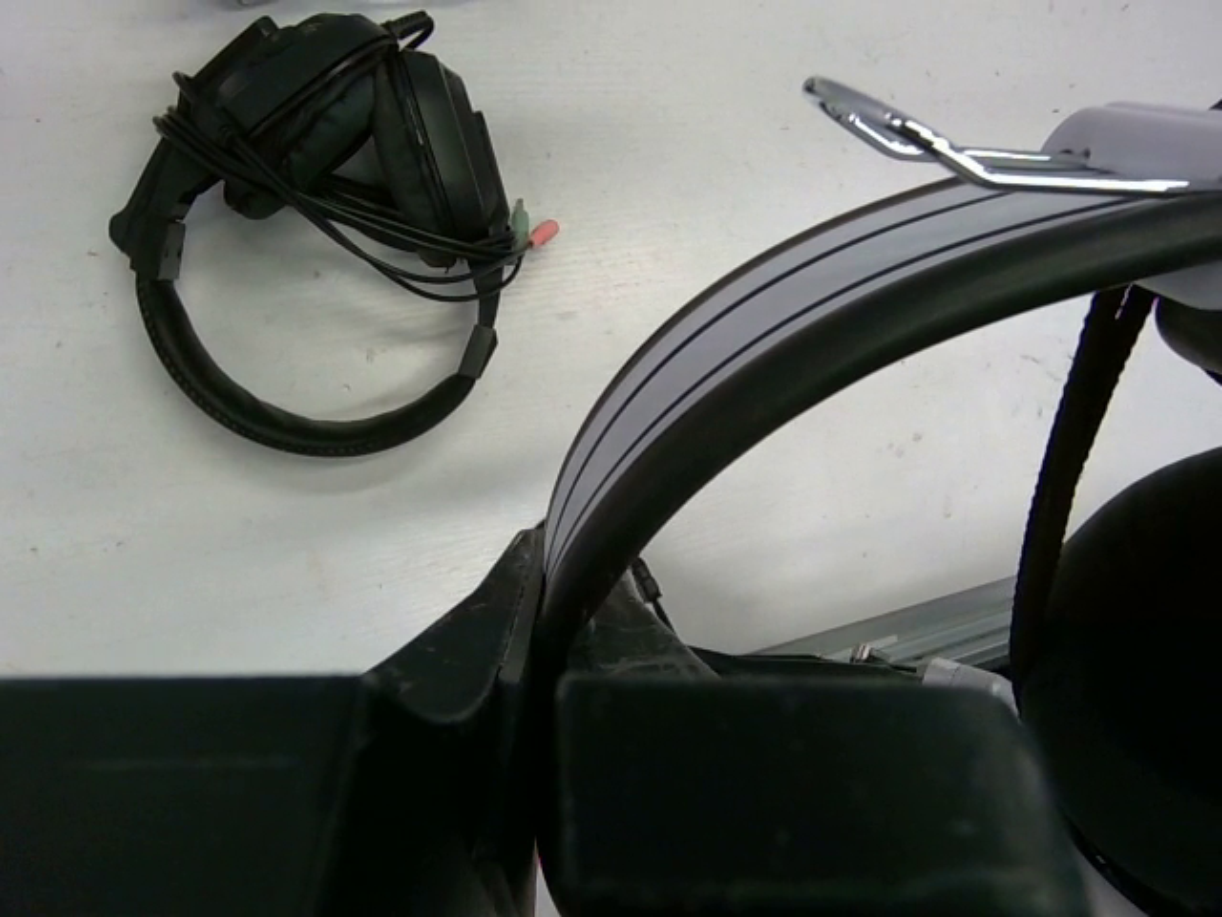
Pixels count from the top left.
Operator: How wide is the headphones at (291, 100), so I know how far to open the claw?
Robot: Around 164 millimetres.
